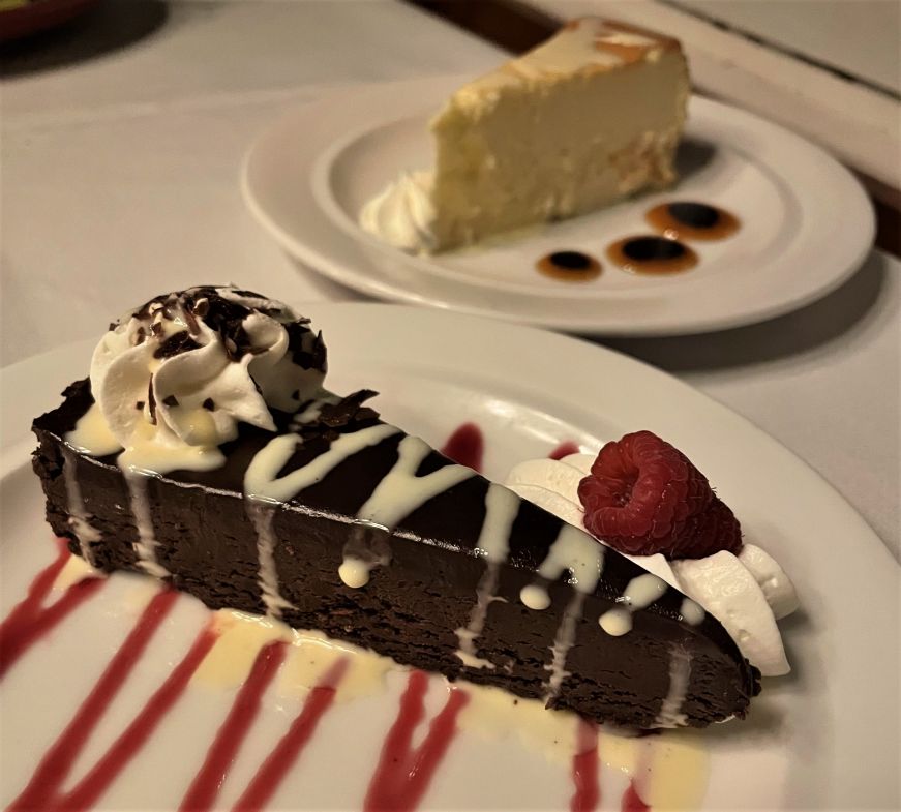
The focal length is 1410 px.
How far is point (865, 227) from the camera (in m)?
0.334
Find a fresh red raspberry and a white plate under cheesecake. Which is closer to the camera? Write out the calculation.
Fresh red raspberry: pixel (655, 502), depth: about 23.2 cm
White plate under cheesecake: pixel (568, 189), depth: about 37.6 cm
Depths: 23.2 < 37.6
Closer: fresh red raspberry
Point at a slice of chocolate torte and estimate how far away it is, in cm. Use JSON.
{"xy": [355, 524], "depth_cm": 23.9}
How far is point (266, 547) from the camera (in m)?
0.250
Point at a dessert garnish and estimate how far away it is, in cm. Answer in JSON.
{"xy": [660, 535], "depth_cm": 23.2}
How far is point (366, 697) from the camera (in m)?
0.242
